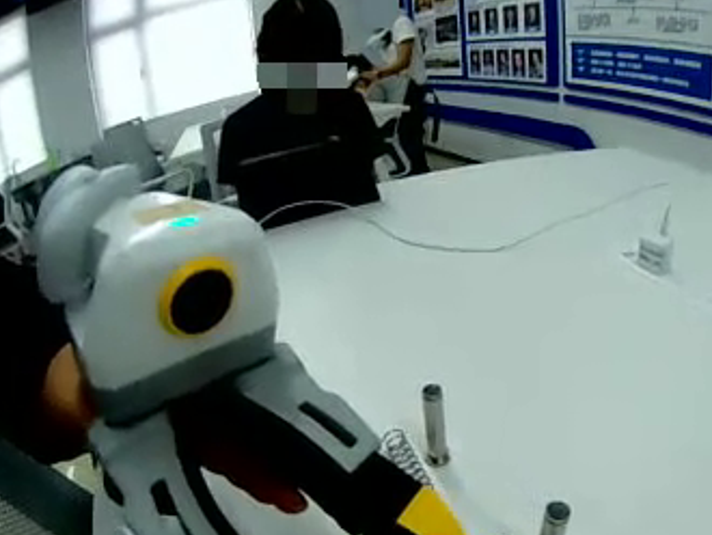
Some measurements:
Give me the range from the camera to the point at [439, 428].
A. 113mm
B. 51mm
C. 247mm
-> C
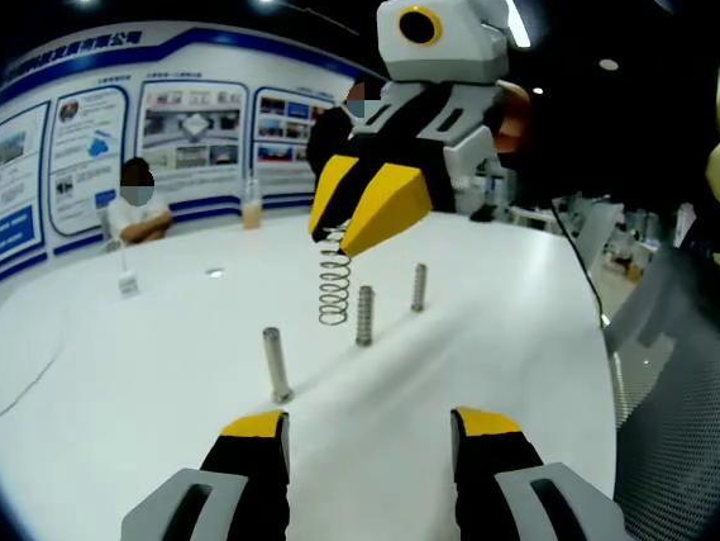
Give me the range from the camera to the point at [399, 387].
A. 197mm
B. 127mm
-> A
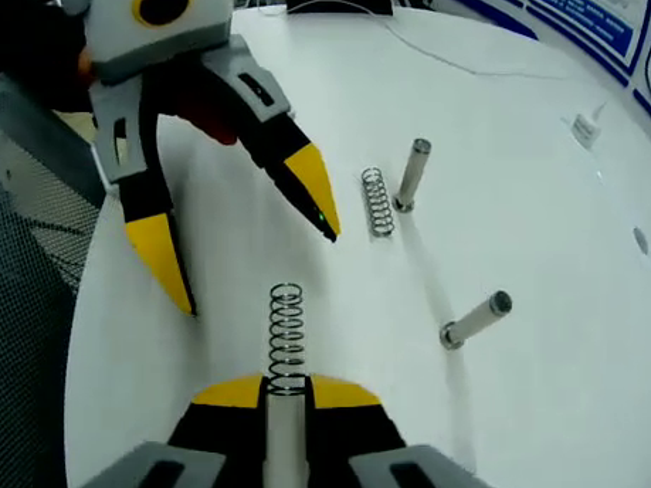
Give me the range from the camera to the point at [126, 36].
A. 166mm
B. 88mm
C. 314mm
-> B
